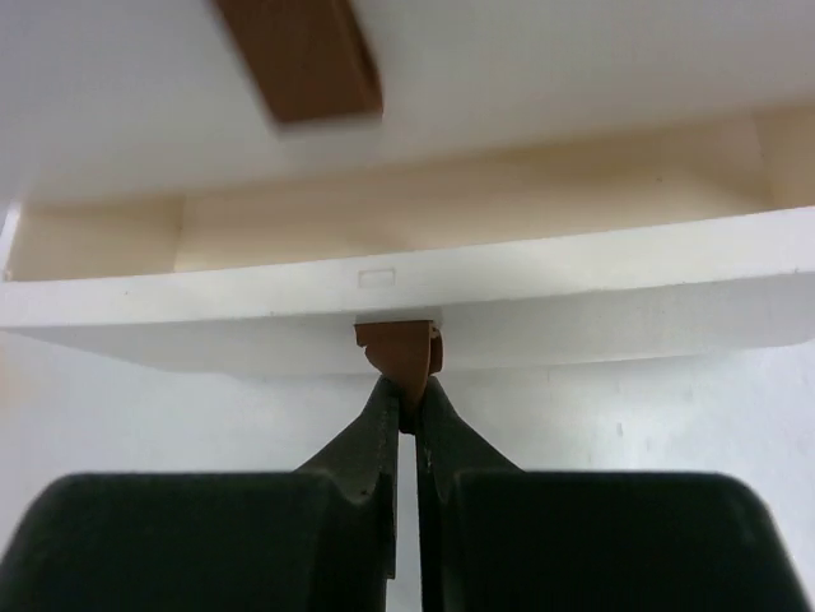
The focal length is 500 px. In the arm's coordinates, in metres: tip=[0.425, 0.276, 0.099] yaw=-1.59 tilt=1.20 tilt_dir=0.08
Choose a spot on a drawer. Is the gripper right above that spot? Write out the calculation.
Drawer: at (573, 287)
Going straight down, the gripper lands at: (404, 389)
Error right in the picture ≈ 0.047 m
Error up in the picture ≈ 0.010 m
Picture right, in the arm's axes = (cos(yaw), sin(yaw)) = (cos(-1.59), sin(-1.59)) = (-0.019, -1.000)
Picture up, in the arm's axes = (-sin(yaw), cos(yaw)) = (1.000, -0.019)
Move = error right * picture right + error up * picture up = 0.047 * (-0.019, -1.000) + 0.010 * (1.000, -0.019) = (0.009, -0.047) m
Goal = tip + move = (0.425, 0.276) + (0.009, -0.047) = (0.434, 0.229) m
Length of the move = sqrt(0.009^2 + (-0.047)^2) = 0.048 m
Lined up (within 0.02 m)? 0.048 >= 0.02, so no
